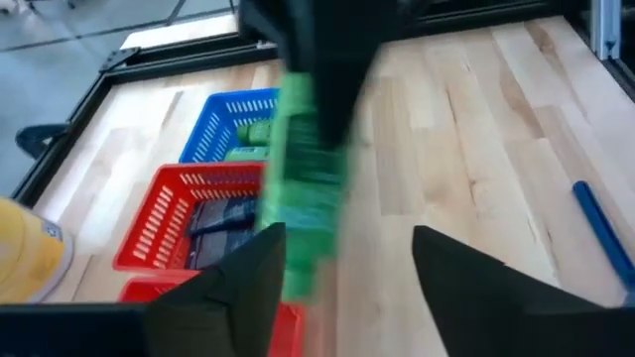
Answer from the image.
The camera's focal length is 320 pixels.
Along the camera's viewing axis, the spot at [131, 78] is 555 millimeters out.
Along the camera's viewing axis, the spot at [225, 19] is 619 millimeters out.
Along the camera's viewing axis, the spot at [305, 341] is 261 millimeters out.
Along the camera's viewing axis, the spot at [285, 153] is 134 millimeters out.
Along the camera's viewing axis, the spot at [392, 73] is 440 millimeters out.
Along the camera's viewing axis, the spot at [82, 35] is 2930 millimeters out.
